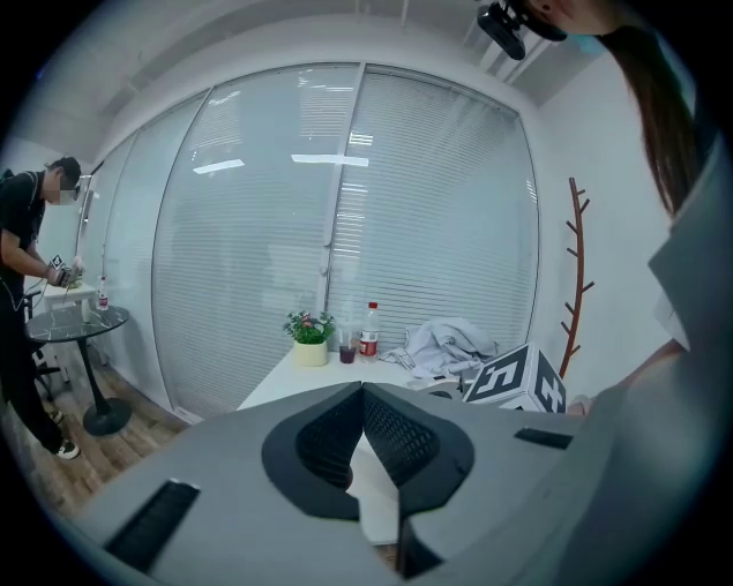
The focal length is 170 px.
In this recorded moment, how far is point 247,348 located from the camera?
0.683 m

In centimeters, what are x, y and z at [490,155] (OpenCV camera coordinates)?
(65.9, -74.1, 66.5)

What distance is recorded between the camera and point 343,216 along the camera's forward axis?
65.9cm

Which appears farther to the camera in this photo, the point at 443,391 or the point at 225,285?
the point at 225,285

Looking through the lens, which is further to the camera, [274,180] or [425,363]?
[274,180]

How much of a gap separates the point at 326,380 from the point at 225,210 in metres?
0.837

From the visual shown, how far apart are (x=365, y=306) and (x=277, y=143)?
855 mm

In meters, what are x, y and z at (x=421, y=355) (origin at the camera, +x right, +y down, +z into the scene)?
(0.197, 0.225, 0.583)

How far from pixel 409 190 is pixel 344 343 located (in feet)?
2.188

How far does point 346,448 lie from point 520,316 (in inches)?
41.50

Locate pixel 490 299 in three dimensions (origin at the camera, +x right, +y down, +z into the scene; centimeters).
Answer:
(58.2, 3.0, 72.0)

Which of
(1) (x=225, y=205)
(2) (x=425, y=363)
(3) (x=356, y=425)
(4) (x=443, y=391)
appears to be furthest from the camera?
(1) (x=225, y=205)

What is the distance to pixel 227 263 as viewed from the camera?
648 mm

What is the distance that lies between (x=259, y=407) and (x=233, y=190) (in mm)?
945

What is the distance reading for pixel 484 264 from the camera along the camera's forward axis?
70.6 cm

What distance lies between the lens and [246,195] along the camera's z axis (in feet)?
2.049

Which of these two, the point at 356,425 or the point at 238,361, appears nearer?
the point at 356,425

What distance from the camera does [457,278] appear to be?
0.703 meters

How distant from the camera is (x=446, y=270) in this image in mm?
698

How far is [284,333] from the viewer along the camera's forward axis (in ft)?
2.237

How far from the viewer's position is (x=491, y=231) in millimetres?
696

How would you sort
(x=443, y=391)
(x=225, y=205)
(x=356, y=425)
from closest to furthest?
(x=356, y=425) → (x=443, y=391) → (x=225, y=205)

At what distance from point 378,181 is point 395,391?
76.9cm
